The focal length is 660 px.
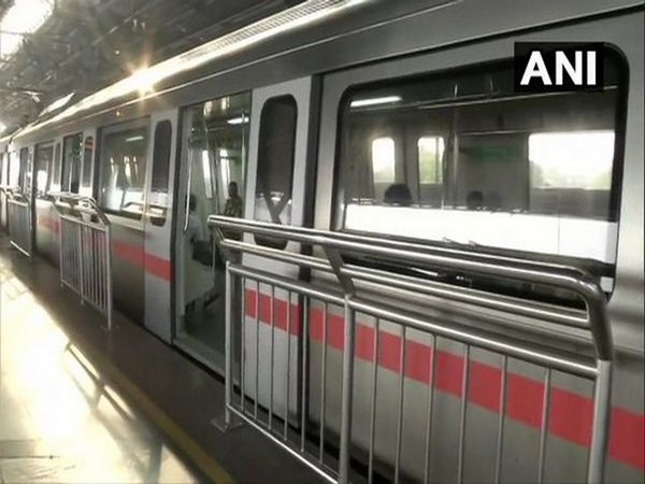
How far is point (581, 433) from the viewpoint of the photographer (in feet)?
6.63

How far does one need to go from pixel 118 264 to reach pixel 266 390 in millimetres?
3291

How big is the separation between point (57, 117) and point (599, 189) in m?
8.99

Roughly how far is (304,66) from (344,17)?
403 millimetres

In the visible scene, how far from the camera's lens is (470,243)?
2.47m

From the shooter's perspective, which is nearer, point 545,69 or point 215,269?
point 545,69

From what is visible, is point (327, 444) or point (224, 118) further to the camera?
point (224, 118)

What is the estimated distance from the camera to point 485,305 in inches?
81.4

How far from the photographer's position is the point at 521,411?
2207 mm

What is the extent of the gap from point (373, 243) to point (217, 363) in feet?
8.93

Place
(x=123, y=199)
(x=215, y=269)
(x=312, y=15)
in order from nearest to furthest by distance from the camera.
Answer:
(x=312, y=15) < (x=215, y=269) < (x=123, y=199)

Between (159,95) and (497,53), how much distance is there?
3.62 meters

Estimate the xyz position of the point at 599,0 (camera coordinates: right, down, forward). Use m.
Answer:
(0.82, -0.71, 1.94)

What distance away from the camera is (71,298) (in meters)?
7.54

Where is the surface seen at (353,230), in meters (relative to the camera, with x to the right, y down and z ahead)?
(0.14, -0.05, 3.05)

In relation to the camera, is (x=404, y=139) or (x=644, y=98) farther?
(x=404, y=139)

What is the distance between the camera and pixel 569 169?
6.95 feet

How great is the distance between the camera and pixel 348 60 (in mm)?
2990

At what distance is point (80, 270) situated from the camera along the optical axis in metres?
6.94

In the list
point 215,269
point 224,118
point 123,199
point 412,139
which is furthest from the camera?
point 123,199

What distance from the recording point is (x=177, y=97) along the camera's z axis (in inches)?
195

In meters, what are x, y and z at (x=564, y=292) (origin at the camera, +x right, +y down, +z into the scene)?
(0.79, 0.16, 2.13)

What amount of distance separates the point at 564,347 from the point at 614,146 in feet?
2.08
